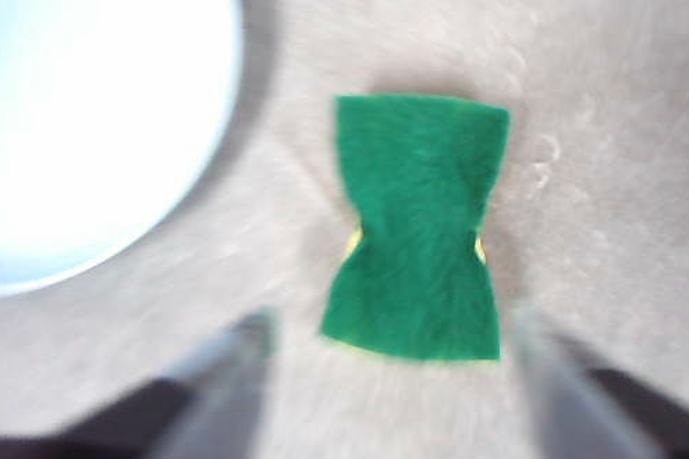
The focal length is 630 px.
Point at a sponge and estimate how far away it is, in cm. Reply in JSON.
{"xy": [411, 296], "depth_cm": 22.8}
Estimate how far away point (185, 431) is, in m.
0.086
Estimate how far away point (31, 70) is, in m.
0.273
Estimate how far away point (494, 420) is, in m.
0.255
